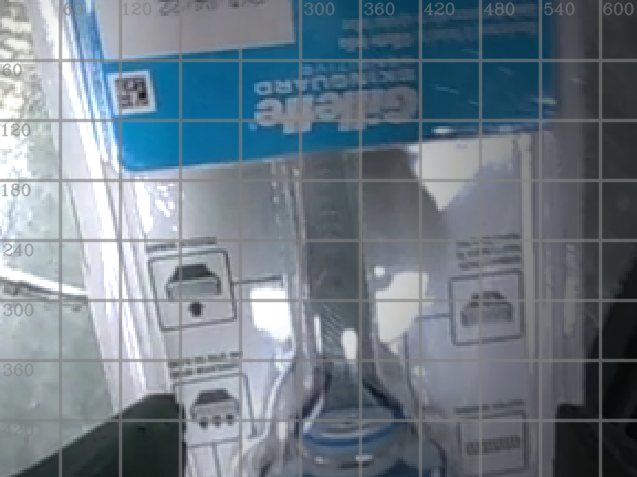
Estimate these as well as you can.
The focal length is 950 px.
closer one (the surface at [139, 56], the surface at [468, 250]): surface at [139, 56]
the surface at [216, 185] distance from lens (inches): 7.6
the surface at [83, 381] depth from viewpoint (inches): 8.1
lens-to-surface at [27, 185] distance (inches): 7.5
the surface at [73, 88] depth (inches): 7.4
